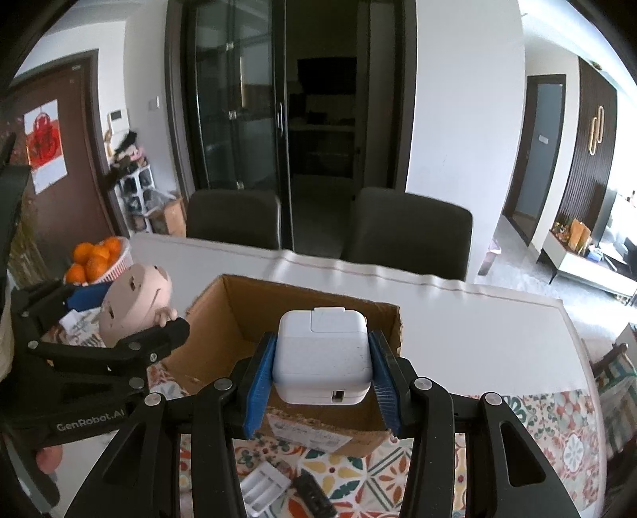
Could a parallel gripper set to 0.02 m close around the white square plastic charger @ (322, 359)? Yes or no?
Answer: no
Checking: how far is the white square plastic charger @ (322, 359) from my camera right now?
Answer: roughly 0.100 m
